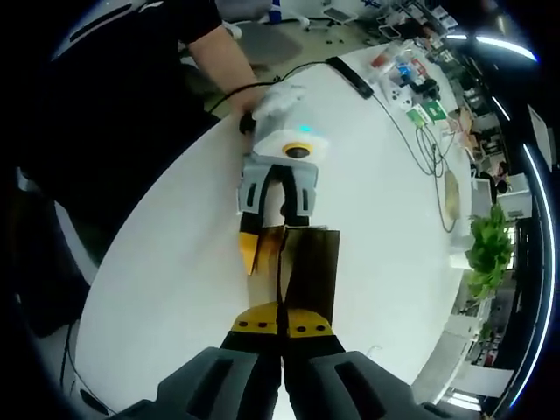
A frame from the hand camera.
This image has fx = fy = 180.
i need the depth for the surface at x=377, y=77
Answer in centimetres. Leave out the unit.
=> 41.3
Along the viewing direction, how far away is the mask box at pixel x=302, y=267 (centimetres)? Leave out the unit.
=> 11.5
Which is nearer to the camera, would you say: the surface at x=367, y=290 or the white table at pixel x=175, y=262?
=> white table at pixel x=175, y=262
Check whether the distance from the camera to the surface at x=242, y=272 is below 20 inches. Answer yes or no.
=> Yes.
